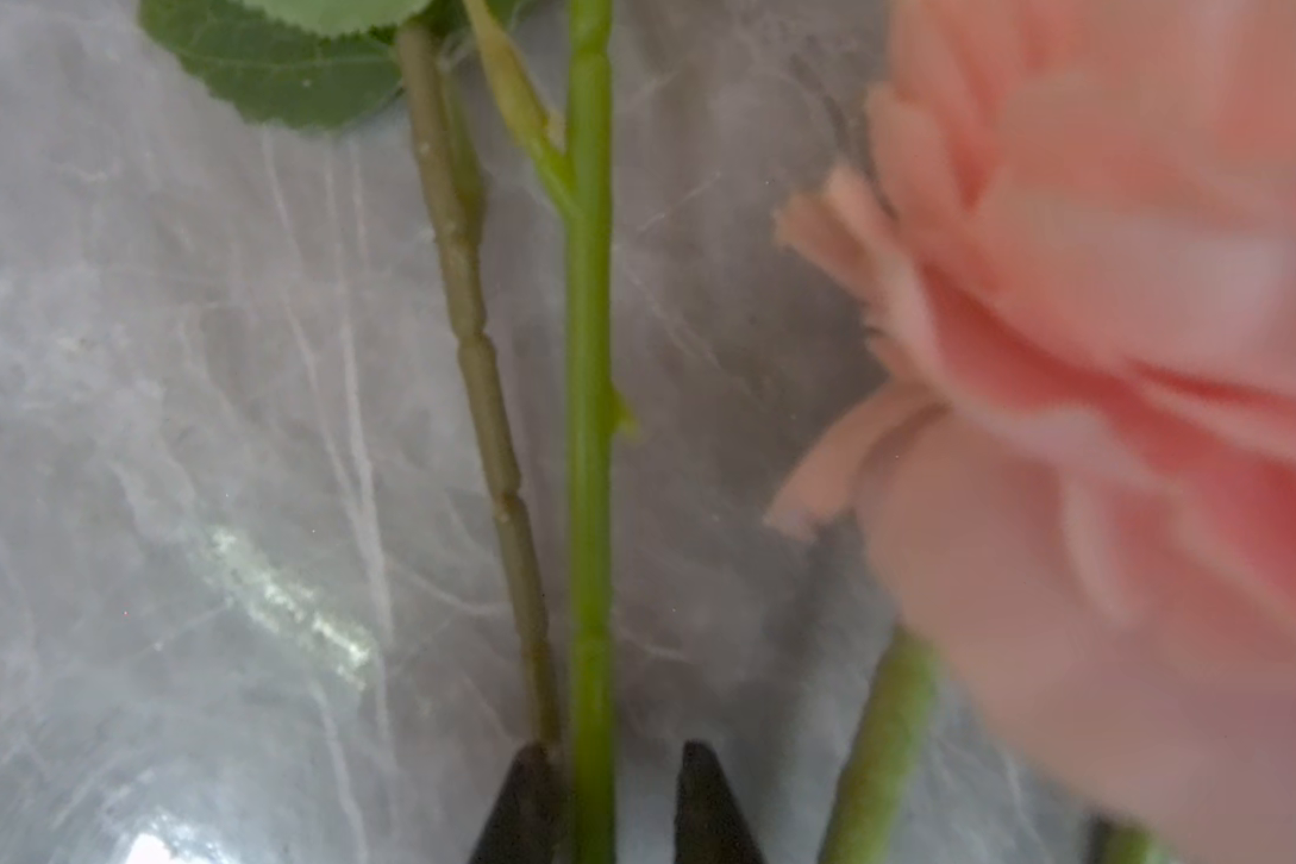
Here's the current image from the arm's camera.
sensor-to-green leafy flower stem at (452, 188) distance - 10.6 cm
